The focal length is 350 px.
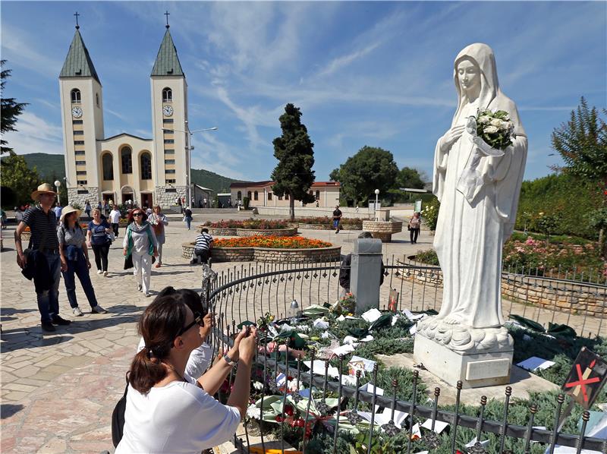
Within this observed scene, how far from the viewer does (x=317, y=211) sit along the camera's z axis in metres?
44.4

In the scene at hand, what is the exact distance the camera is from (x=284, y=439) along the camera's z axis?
272cm

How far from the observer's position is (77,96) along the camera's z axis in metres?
47.4

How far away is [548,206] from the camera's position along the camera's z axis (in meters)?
17.2

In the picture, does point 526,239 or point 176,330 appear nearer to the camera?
point 176,330

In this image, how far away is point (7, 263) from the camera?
35.9 ft

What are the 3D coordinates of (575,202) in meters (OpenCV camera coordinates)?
(10.51, -0.95, 13.44)

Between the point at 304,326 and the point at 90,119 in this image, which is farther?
the point at 90,119

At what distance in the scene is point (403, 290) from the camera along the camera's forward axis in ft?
28.8

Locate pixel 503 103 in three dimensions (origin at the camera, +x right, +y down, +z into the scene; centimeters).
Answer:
(184, -114, 320)

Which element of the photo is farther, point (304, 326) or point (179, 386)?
point (304, 326)

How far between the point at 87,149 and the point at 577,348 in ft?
184

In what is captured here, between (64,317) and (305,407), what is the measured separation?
5121 millimetres

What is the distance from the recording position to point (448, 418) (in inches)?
71.9

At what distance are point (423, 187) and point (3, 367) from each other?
81184 mm

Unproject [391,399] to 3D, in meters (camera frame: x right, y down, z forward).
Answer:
(0.51, 1.00, 2.01)

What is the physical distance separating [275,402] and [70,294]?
492 centimetres

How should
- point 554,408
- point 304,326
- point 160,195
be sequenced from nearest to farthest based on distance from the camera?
point 554,408
point 304,326
point 160,195

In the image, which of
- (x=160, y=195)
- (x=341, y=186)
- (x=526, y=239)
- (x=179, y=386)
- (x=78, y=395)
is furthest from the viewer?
(x=341, y=186)

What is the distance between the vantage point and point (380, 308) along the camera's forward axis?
23.0 ft

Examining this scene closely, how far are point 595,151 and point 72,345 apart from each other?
14.4m

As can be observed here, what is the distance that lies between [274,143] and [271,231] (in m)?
15.9

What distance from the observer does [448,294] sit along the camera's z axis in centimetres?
349
